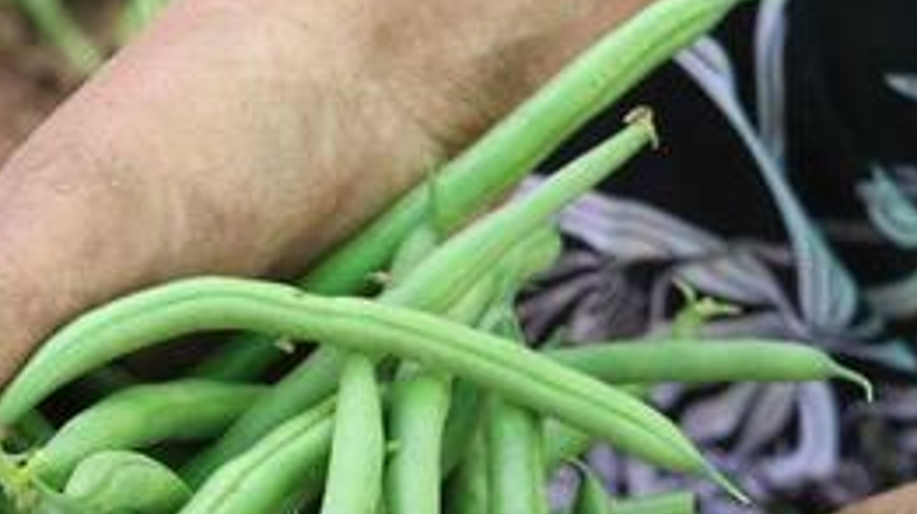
I need to know if point [785, 162] is closer than 10 inches to the camera. (yes/no) No
Range to the curved bean pod near [348, 337]? Report lengths in inches. Use a full sentence. From the look of it, the curved bean pod near [348, 337] is 23.3 inches from the camera.
Has point [50, 305] got more than 16 inches of space between it and the camera? (yes/no) Yes
Along the viewing direction, how far away is point [439, 106]? Report lengths in inches. Use a full sentence. The distance from the camera to point [439, 106] is 27.1 inches.
In the actual world, point [785, 162] is how far from the curved bean pod near [348, 337]? Report lengths in inches. Use a full sentence. A straight line from point [785, 162] to the curved bean pod near [348, 337] would be 7.8 inches long.
In this photo, does point [302, 96] lie less than 10 inches from the point the shot was taken from? (yes/no) No
